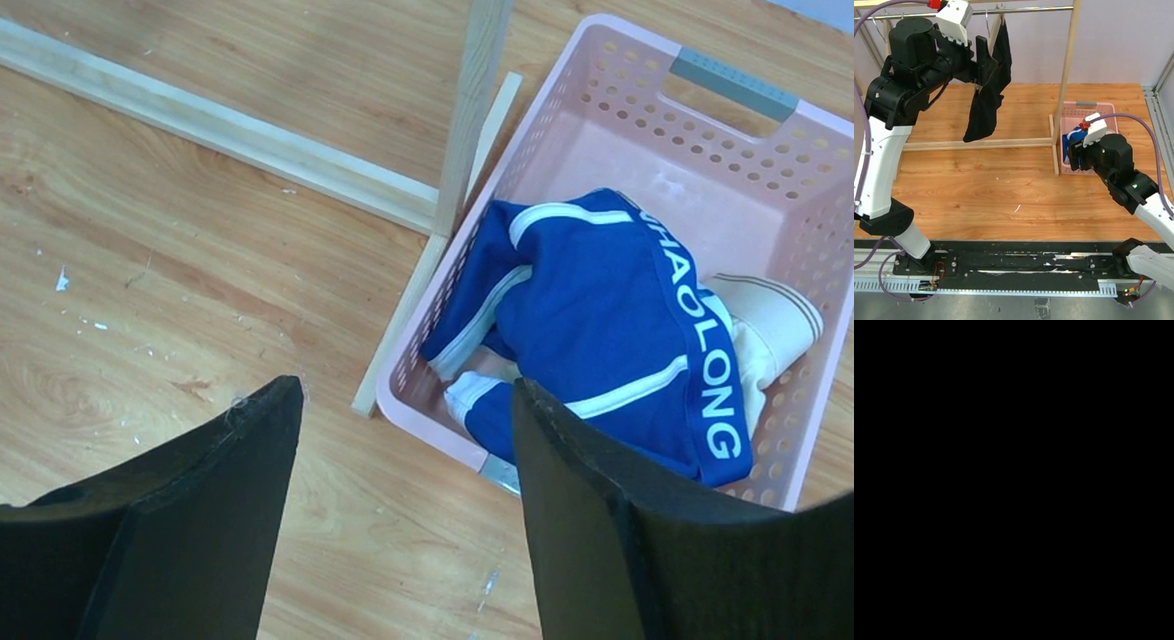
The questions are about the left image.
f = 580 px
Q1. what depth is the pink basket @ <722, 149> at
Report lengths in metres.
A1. About 0.397 m from the camera.

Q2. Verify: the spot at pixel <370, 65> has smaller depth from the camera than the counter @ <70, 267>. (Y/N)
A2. N

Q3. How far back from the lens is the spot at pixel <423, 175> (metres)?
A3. Looks like 0.413 m.

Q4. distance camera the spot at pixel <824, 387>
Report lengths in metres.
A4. It's roughly 0.293 m from the lens.

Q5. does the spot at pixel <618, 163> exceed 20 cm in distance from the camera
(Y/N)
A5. Y

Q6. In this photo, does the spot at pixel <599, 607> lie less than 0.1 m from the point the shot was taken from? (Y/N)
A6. Y

